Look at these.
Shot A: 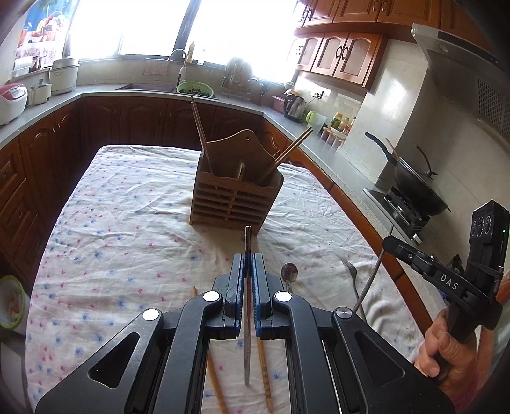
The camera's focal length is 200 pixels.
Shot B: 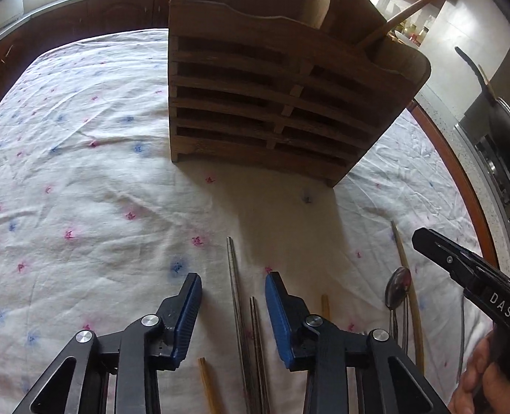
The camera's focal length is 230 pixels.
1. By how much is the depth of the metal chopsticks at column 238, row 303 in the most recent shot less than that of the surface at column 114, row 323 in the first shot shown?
6.1cm.
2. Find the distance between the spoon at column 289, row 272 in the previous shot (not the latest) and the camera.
Approximately 34.0cm.
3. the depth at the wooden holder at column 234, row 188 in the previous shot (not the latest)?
Approximately 33.6cm.
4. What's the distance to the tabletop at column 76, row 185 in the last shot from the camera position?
Approximately 12.8cm.
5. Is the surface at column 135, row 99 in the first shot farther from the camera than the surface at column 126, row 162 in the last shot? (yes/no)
Yes.
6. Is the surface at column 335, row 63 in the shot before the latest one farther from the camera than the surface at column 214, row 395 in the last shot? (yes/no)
Yes.
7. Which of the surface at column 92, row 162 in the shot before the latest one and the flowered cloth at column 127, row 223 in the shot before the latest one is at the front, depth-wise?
The flowered cloth at column 127, row 223 in the shot before the latest one.
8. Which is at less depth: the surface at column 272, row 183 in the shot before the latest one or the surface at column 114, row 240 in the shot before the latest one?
The surface at column 114, row 240 in the shot before the latest one.
